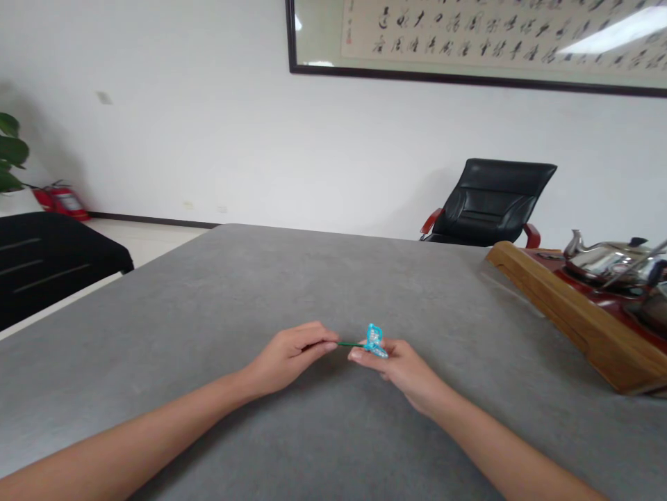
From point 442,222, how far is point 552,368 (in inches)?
55.93

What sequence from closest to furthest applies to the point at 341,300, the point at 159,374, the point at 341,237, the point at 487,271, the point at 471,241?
the point at 159,374 → the point at 341,300 → the point at 487,271 → the point at 341,237 → the point at 471,241

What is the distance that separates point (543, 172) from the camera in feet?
4.069

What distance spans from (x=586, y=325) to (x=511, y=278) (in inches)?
8.80

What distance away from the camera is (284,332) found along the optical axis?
288 mm

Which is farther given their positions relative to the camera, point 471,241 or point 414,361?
point 471,241

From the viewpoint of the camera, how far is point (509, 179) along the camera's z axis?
1321mm

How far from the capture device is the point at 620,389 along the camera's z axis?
0.945 ft

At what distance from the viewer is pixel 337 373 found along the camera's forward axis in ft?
1.029

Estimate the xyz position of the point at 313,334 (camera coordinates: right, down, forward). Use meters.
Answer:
(-0.023, 0.142, 0.279)

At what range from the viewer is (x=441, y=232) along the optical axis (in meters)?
1.556

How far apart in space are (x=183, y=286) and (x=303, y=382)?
1.235ft

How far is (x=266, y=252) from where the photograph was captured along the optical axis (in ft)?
2.159

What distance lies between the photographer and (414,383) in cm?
24.3

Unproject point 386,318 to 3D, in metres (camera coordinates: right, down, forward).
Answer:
(0.106, 0.174, 0.412)

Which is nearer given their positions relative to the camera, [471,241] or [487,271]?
[487,271]

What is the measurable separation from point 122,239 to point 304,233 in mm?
2698

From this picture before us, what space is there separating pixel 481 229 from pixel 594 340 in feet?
4.328

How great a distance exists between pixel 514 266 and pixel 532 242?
859mm

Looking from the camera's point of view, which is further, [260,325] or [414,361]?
[260,325]

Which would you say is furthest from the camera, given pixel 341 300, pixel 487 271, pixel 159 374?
pixel 487 271

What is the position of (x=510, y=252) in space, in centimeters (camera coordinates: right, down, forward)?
(49.9, 0.8, 56.8)

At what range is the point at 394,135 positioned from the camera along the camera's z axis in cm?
188.6
